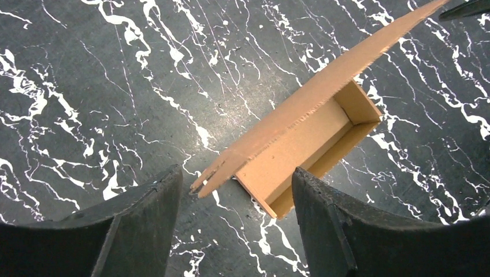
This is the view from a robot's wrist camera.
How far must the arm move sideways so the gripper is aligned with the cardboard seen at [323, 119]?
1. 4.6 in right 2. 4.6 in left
1. 4.6 in right
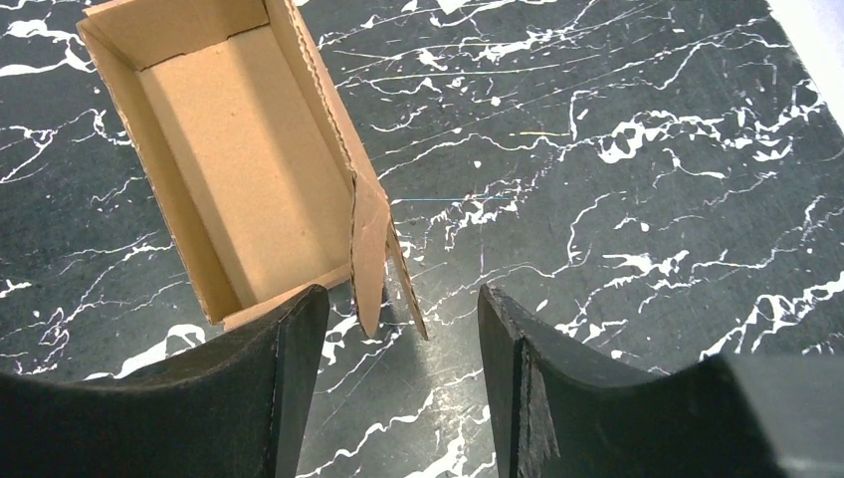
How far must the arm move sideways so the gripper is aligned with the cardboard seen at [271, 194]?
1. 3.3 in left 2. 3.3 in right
1. 3.3 in left
